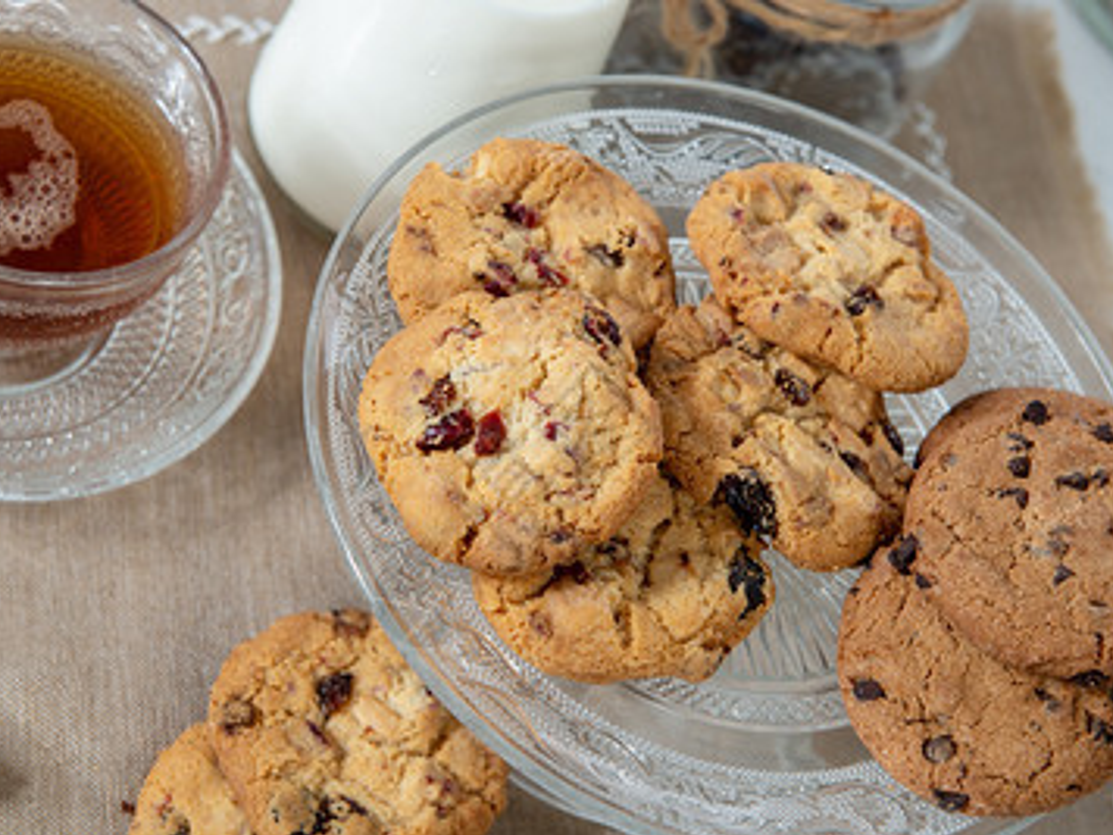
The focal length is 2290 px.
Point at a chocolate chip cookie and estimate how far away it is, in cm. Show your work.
Location: (970, 705)
Edges: (839, 633), (1105, 780)
Size in the image = sqrt((1105 - 839)^2 + (780 - 633)^2) = 304 px
True size ≈ 7.5 cm
Distance from the camera = focal length * true size / size in the image = 2290 * 7.5 / 304 = 56.5 cm
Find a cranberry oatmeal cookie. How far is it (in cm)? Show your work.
Location: (511, 430)
Edges: (361, 411), (658, 448)
Size in the image = sqrt((658 - 361)^2 + (448 - 411)^2) = 299 px
True size ≈ 7.2 cm
Distance from the camera = focal length * true size / size in the image = 2290 * 7.2 / 299 = 55.1 cm
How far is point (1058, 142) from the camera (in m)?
0.782
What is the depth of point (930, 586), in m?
0.563
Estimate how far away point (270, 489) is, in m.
0.650
